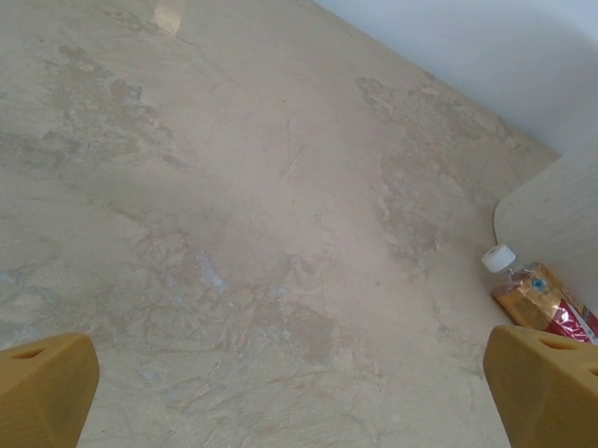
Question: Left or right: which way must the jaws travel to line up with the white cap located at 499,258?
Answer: Right.

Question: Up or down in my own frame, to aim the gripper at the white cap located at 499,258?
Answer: Down.

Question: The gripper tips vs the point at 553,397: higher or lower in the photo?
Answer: Higher.

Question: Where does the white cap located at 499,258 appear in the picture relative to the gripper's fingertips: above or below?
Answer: Above.

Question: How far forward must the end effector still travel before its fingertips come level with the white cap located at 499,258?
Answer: 27.4 cm.

